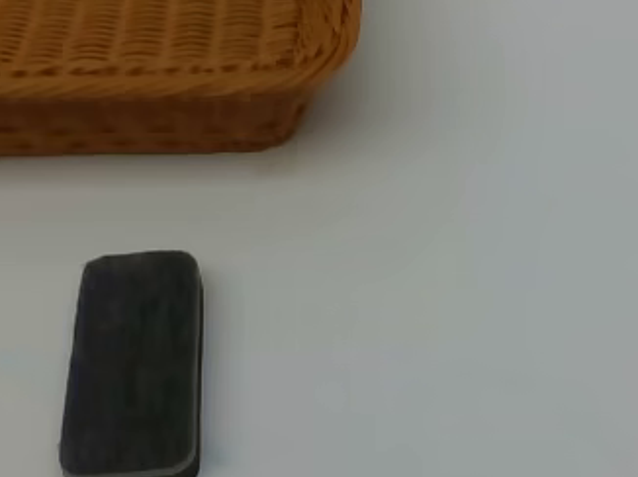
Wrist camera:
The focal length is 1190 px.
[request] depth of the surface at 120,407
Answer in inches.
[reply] Around 17.3 inches.
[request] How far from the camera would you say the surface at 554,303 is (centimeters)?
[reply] Around 48.8 centimeters.
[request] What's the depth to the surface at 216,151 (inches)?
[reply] Around 21.9 inches.
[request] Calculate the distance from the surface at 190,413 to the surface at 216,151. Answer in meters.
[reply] Around 0.159 meters.
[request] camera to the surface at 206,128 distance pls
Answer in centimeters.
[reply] Around 53.7 centimeters.
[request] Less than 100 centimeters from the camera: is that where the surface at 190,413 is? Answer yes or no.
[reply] Yes.
